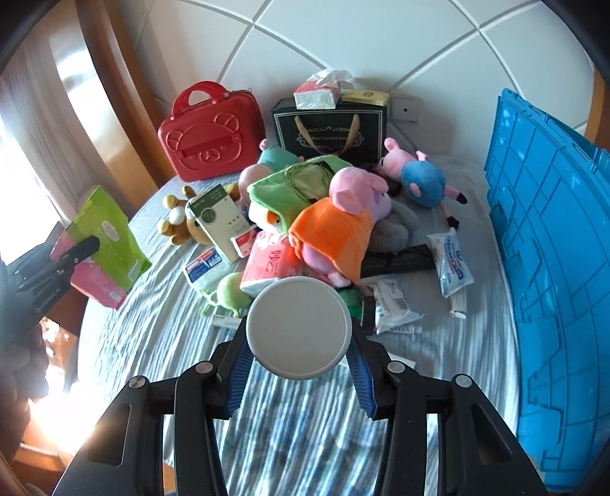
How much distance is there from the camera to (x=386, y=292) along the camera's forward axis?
34.5 centimetres

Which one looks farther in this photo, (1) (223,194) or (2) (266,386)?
(1) (223,194)

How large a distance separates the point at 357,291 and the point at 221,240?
25.3cm

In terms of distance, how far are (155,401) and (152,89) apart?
3.156 feet

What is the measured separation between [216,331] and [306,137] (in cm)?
47.2

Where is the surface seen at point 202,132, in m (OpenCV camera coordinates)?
(-0.255, -0.333, 0.506)

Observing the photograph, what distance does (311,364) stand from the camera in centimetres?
8.1

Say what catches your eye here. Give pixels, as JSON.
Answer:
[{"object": "blue crate", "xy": [553, 244]}]

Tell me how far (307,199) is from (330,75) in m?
0.338

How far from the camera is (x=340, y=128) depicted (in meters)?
0.485

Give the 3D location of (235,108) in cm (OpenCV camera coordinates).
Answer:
(-16.1, -37.3, 47.3)

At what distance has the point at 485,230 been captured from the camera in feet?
1.318

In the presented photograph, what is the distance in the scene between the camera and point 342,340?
8.6cm

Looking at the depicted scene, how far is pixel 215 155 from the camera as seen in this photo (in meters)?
0.567

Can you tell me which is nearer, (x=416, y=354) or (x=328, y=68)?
(x=416, y=354)

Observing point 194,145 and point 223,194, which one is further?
point 194,145

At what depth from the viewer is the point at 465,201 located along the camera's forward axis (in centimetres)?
40.8

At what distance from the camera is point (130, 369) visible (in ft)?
1.154
